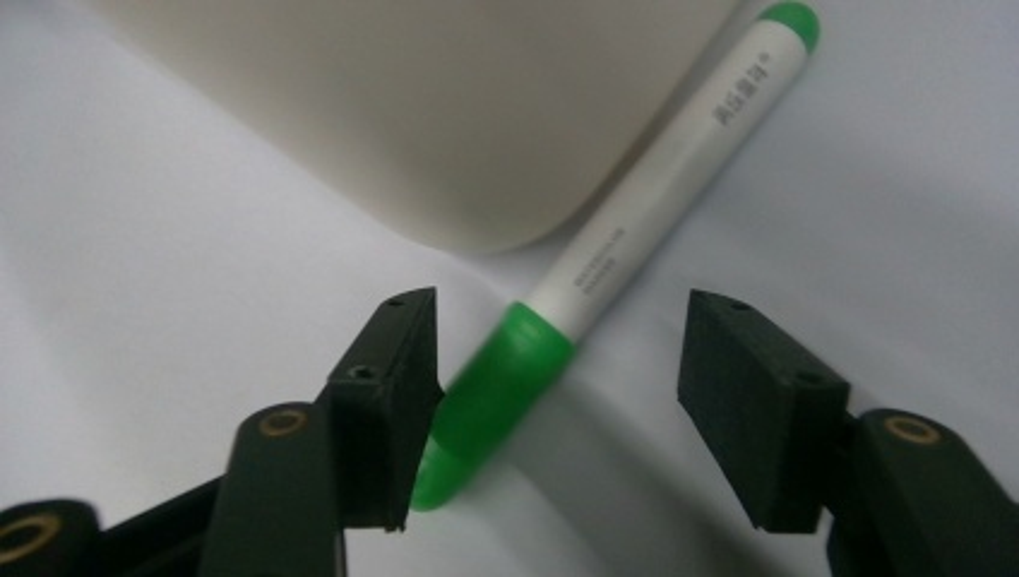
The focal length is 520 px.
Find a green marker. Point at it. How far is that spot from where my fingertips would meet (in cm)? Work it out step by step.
Where the fingertips would meet: at (550, 319), depth ≈ 11.2 cm
Green marker: at (517, 364), depth ≈ 10.7 cm
Ahead = object depth − fingertip depth = 10.7 − 11.2 = -0.5 cm
Right of the fingertips ≈ -0.7 cm
Down from the fingertips ≈ 0.9 cm
Straight-line distance = √(ahead² + right² + down²) = √((-0.5)² + (-0.7)² + 0.9²) = 1.2 cm
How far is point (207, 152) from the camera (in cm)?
17.5
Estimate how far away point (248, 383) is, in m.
0.142
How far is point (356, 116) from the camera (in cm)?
7.1
